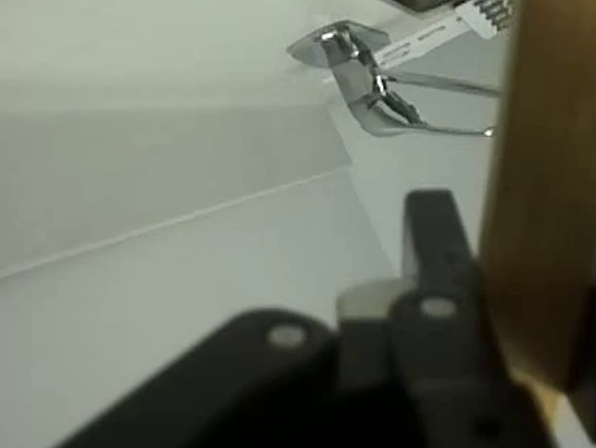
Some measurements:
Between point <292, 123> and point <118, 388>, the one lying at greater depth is point <292, 123>.
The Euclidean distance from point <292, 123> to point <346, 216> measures 5.1 inches.
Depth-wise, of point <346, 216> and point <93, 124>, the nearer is point <93, 124>.
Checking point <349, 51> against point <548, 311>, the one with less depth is point <548, 311>.
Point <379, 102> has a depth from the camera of 40.8 inches.
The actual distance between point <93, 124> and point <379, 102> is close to 14.1 inches.
